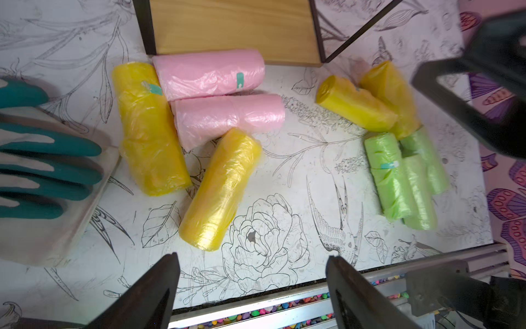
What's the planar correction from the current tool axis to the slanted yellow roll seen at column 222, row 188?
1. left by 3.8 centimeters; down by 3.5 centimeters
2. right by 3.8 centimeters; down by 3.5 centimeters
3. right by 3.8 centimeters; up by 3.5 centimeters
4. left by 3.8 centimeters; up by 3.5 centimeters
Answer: 1.
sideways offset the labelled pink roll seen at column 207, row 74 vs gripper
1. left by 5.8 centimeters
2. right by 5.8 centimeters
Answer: 1.
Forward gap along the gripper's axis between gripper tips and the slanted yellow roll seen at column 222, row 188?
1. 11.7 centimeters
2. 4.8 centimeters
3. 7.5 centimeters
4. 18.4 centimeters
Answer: 1.
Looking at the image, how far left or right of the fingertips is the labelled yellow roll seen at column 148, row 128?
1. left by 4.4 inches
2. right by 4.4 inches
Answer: 1.
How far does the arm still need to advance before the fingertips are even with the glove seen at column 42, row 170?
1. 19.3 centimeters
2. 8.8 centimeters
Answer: 2.
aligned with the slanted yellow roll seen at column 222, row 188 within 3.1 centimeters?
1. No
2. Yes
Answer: 1.
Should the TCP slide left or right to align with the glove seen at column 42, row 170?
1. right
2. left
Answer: 2.
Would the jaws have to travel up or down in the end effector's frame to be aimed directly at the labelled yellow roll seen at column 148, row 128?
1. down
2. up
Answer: 2.
